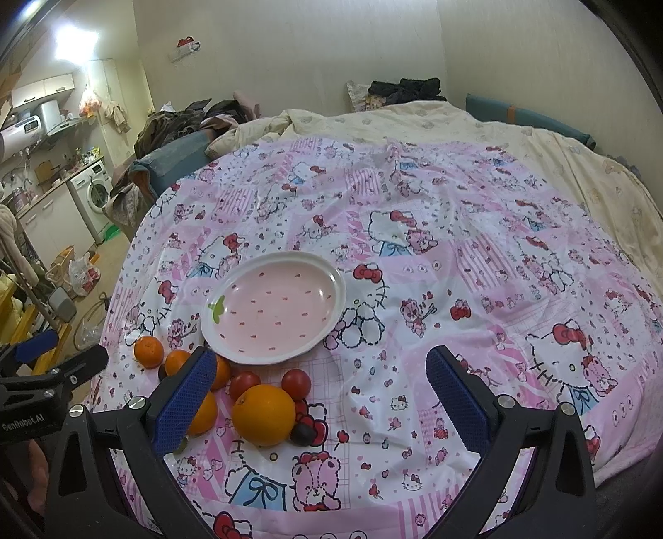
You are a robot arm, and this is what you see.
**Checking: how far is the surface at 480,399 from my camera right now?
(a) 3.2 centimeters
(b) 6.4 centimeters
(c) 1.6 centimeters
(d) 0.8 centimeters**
(b) 6.4 centimeters

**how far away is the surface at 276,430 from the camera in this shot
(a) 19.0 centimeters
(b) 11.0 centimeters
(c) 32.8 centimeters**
(a) 19.0 centimeters

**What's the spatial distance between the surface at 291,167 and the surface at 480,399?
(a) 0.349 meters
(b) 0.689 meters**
(b) 0.689 meters

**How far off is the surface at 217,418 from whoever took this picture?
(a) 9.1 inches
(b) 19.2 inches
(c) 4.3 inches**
(a) 9.1 inches

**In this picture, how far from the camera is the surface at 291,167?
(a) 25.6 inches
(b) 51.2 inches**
(a) 25.6 inches

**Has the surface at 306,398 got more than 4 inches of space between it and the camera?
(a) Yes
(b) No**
(a) Yes

